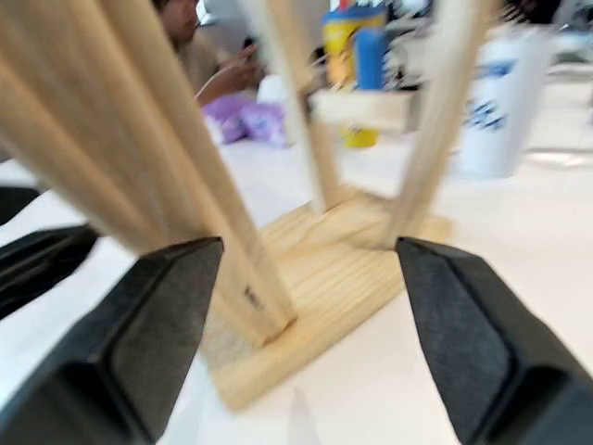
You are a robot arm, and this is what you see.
Looking at the spot at (273, 108) and the leg seen at (194, 203), what sits nearer the lens is the leg seen at (194, 203).
The spot at (273, 108) and the leg seen at (194, 203) are 49.8 centimeters apart.
Taking depth into account, the spot at (245, 385) and the spot at (179, 189) are 13.0 centimeters apart.
The depth of the spot at (119, 103) is 7.5 centimeters.
Of the two, the spot at (120, 223) and the spot at (519, 55), the farther is the spot at (519, 55).
The distance from the camera to the spot at (179, 189) is 9.5 centimeters.
The depth of the spot at (245, 385) is 17.1 centimeters.
